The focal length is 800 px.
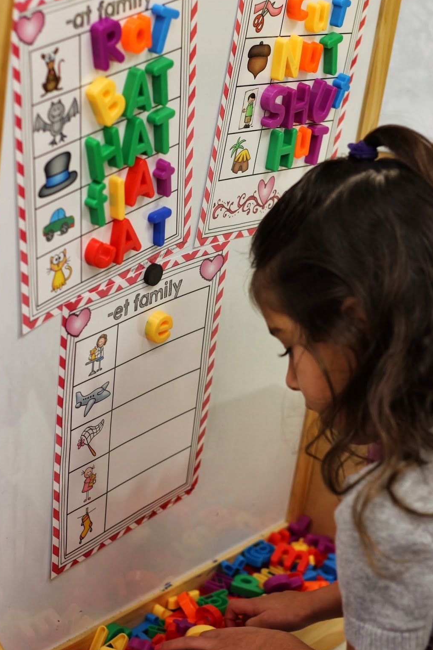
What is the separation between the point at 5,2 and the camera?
601 millimetres

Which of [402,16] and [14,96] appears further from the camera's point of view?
[402,16]

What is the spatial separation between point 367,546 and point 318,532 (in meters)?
0.69

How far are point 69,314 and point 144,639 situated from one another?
0.49 m

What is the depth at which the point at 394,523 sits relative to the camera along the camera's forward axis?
0.66m

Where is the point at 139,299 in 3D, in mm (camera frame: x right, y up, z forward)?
(-83, 27, 858)

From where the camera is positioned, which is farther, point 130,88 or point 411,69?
point 411,69

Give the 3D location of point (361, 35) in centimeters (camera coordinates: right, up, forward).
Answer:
(18, 35, 98)

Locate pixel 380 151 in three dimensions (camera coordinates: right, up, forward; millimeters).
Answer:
(217, 230, 1065)

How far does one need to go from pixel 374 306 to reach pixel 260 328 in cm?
41

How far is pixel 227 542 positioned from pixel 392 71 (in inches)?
28.2

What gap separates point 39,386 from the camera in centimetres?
80

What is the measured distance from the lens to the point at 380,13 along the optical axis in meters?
0.99

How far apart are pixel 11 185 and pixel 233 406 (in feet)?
1.69

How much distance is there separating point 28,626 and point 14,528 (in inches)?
6.1

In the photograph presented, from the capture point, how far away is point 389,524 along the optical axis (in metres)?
0.66

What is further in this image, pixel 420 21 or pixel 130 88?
pixel 420 21

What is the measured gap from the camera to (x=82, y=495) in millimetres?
916

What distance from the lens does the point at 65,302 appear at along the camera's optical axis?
0.77 meters

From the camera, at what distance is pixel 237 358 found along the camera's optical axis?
3.48 feet

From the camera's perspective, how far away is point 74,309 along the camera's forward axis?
79cm
